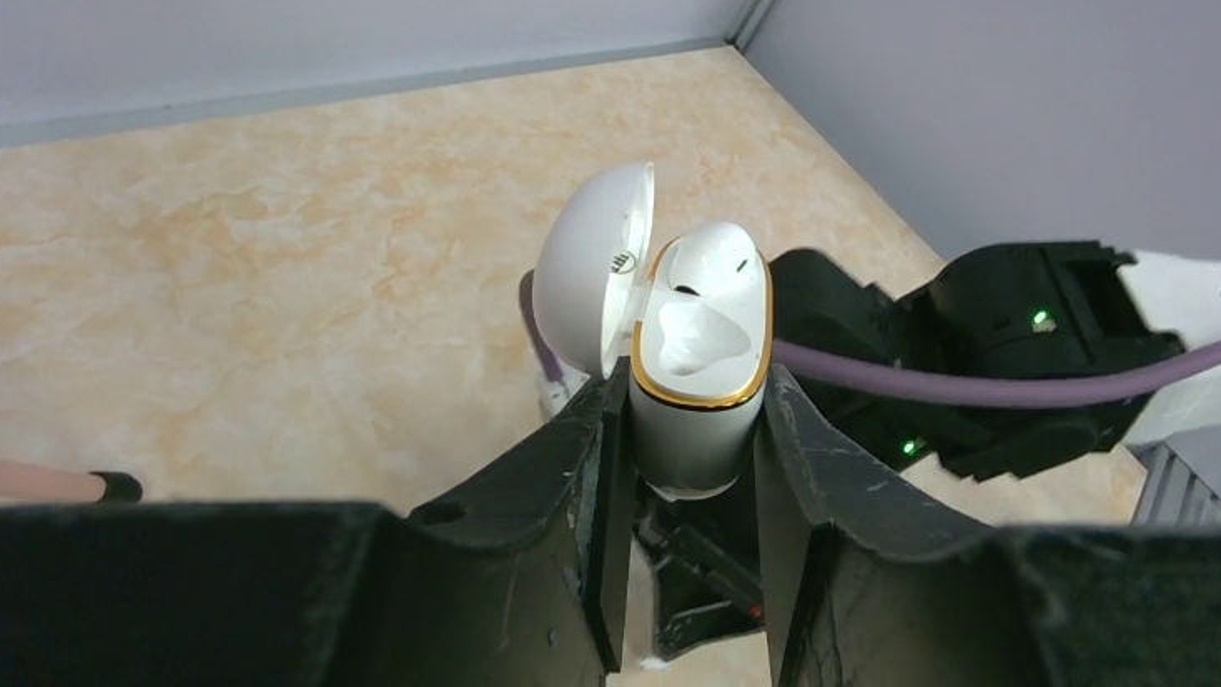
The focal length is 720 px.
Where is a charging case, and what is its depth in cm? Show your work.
Pixel: (677, 313)
Opposite edges: (576, 192), (751, 433)
Size in the image = √((751 - 576)² + (433 - 192)²) = 298 px
Real size ≈ 5.2 cm
Distance from the camera = focal length × real size / size in the image = 720 × 5.2 / 298 = 12.6 cm
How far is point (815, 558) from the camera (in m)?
0.065
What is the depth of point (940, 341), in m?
0.291
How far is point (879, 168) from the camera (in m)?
0.938
